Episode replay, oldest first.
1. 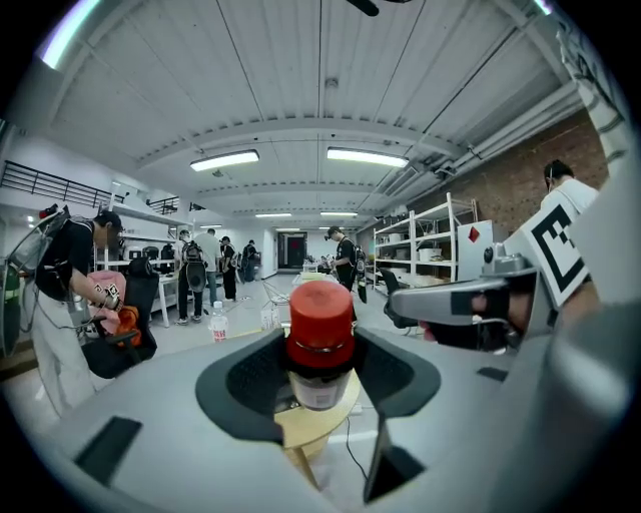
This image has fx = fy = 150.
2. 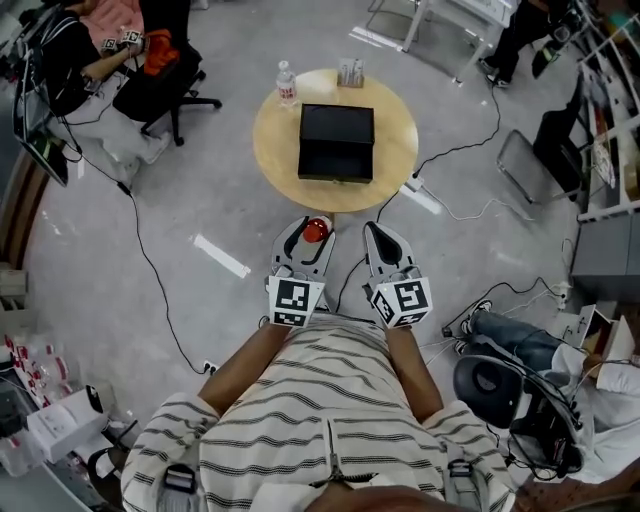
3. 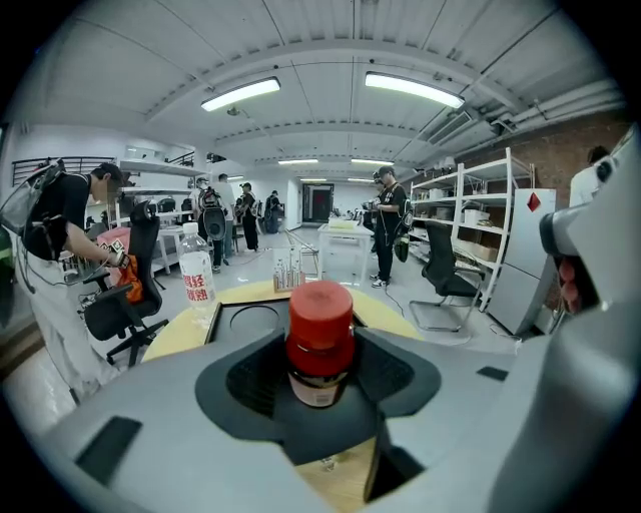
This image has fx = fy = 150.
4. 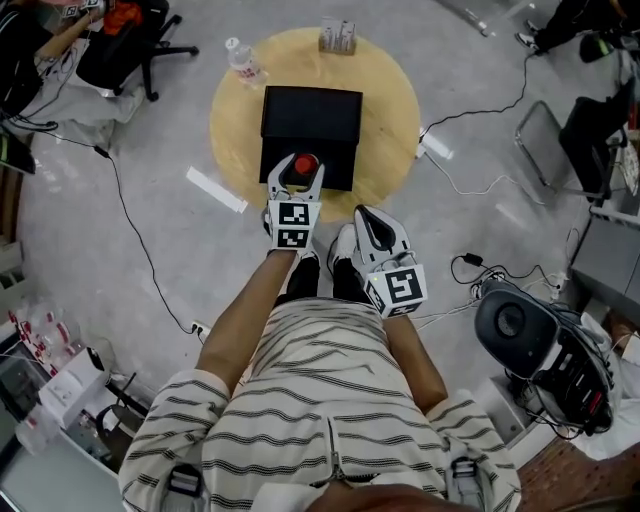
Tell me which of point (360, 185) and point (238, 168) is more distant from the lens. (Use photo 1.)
point (360, 185)
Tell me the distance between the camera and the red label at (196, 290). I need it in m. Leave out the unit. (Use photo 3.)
0.26
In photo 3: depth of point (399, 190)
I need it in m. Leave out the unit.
1.66
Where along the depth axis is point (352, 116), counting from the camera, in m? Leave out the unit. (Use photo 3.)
2.24
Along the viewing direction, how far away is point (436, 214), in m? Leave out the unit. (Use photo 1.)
2.23
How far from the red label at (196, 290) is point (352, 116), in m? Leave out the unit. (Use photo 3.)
3.49
